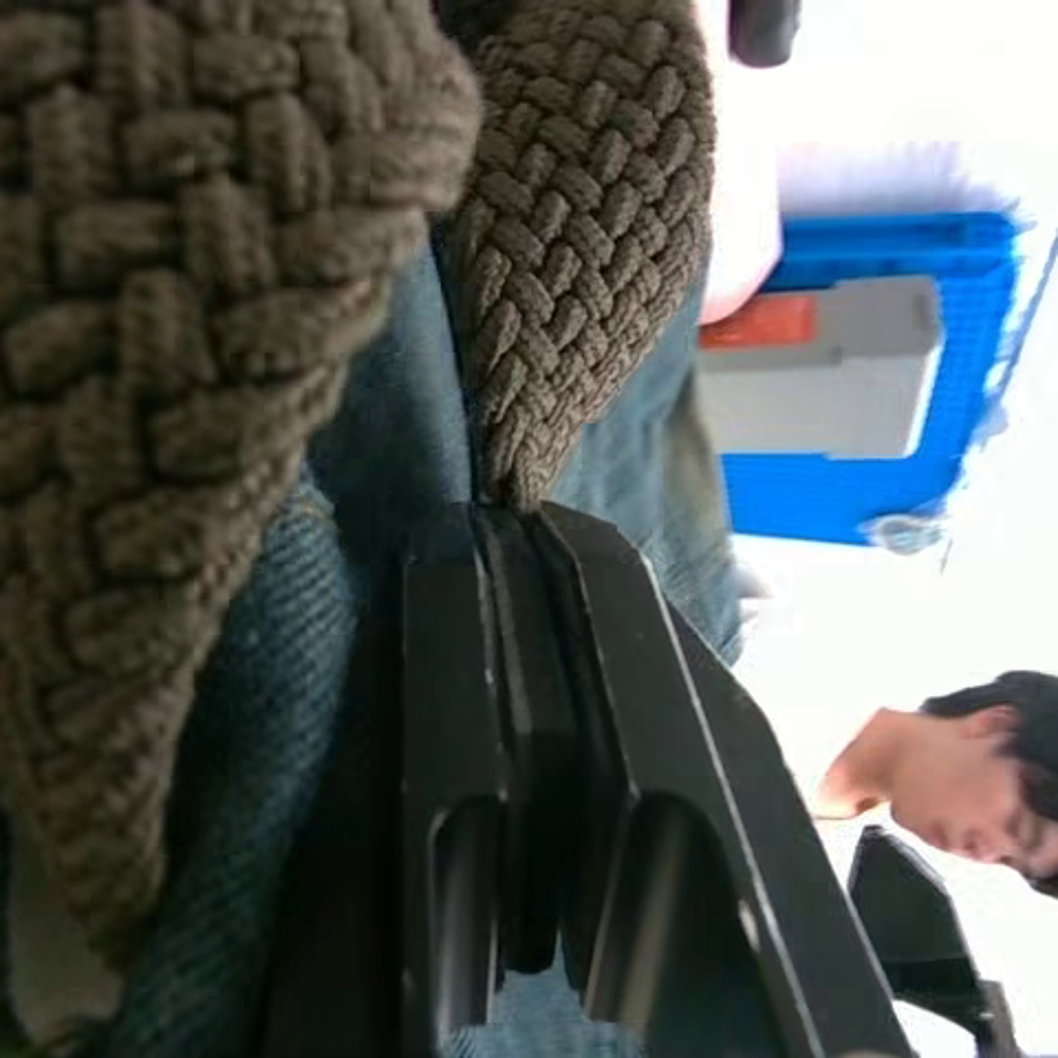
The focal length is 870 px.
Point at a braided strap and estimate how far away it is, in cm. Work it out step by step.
Pixel: (580, 232)
Edge pixels: (450, 246), (703, 258)
Apparent size = √((703 - 450)² + (258 - 246)²) = 253 px
Physical size ≈ 2.6 cm
Depth = focal length · physical size / apparent size = 870 · 2.6 / 253 = 8.9 cm
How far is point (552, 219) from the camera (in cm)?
8.2
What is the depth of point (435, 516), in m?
0.085
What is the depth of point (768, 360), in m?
0.672
